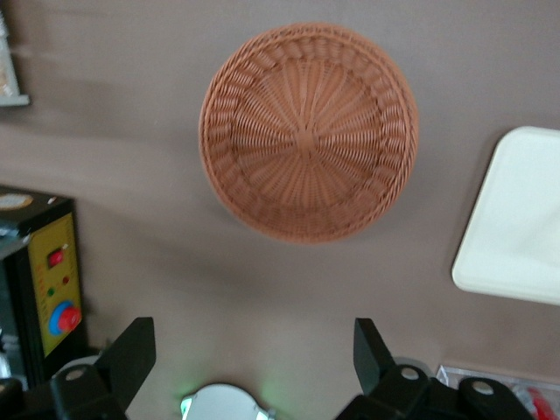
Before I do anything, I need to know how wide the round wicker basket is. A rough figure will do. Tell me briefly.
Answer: It's about 288 mm across.
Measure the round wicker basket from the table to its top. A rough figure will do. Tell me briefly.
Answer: I'd say 56 mm.
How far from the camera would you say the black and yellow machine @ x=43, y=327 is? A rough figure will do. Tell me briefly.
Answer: I'd say 544 mm.
